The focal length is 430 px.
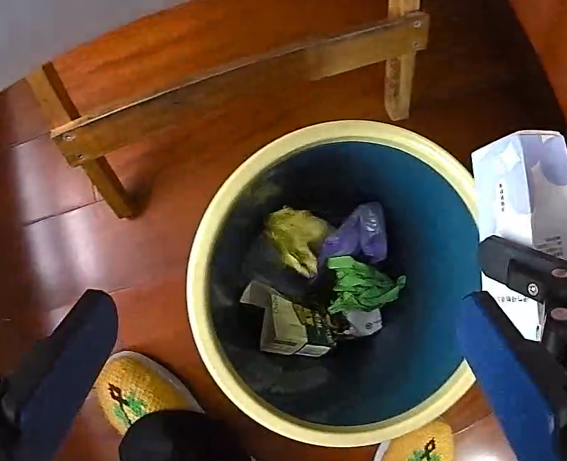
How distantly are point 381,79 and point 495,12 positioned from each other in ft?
0.88

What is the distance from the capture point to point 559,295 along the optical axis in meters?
0.11

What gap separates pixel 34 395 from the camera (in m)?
0.07

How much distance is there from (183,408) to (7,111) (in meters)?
0.48

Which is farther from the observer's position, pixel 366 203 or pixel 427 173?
pixel 366 203

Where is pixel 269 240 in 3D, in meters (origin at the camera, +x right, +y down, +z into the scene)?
(-0.014, 0.010, 0.425)

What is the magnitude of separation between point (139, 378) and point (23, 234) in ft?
0.83

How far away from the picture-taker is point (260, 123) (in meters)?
0.54

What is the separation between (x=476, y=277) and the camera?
1.048ft

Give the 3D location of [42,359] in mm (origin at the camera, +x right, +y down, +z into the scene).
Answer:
(-53, 30, 80)

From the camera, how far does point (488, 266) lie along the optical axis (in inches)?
6.19

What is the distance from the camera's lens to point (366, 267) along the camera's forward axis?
0.43m

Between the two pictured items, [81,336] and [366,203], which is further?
[366,203]

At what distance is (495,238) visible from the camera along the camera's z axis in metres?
0.16

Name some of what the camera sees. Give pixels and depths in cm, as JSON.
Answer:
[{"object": "round bin", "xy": [324, 127], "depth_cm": 29.5}, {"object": "crossbar", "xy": [242, 84], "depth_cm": 38.7}, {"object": "crumpled yellow wrapper", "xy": [293, 233], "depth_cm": 42.2}]

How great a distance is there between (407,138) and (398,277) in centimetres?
21.3

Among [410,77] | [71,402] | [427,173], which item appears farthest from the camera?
[410,77]

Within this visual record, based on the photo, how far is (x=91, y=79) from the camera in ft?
1.71
